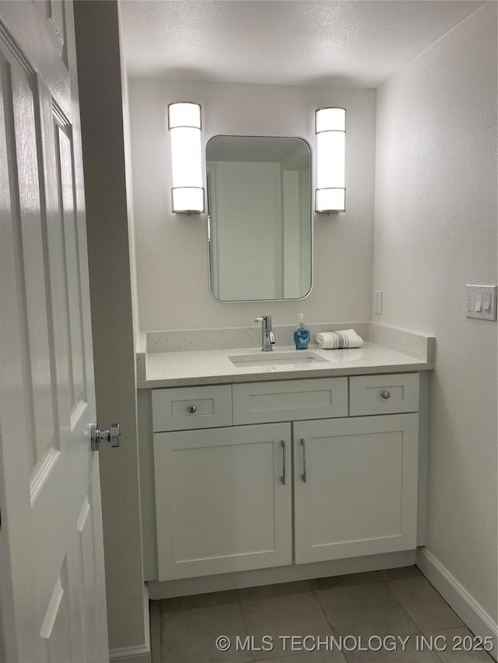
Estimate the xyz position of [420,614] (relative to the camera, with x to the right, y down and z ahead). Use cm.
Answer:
(63, 104, 200)

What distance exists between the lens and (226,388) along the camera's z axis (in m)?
2.00

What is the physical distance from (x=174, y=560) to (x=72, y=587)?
45.4 inches

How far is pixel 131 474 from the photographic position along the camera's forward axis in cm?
171

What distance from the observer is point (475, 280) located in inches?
72.3

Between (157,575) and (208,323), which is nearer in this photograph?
(157,575)

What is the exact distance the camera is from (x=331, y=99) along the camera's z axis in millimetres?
2533

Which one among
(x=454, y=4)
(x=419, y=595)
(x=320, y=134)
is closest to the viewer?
(x=454, y=4)

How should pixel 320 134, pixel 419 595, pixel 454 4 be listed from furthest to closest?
pixel 320 134
pixel 419 595
pixel 454 4

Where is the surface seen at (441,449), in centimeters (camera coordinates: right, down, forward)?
(75, 46, 211)

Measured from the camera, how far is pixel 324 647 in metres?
1.85

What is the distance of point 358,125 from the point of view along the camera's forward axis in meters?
2.56

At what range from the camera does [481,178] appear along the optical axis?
1.78 m

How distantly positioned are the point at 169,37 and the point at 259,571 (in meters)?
2.05

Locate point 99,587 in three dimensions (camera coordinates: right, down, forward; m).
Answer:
(-0.34, 0.59, 1.24)

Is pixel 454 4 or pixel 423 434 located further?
pixel 423 434

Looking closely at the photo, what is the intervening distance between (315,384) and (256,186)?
3.23ft

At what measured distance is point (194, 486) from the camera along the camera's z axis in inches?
79.7

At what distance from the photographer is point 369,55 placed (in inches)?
84.7

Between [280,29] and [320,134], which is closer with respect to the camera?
[280,29]

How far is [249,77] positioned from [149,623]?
2235 mm

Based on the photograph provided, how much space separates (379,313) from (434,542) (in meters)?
1.03

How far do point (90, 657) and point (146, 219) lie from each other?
69.8 inches
